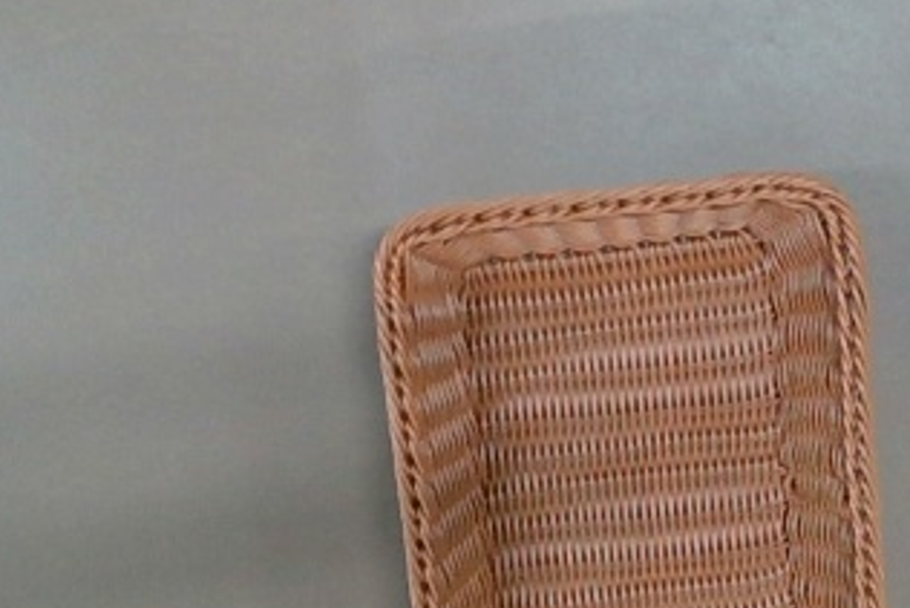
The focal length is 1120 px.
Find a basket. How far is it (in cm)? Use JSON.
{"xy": [623, 370], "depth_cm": 62.4}
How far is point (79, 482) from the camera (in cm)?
62.8
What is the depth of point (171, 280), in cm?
61.6
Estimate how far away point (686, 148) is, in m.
0.612
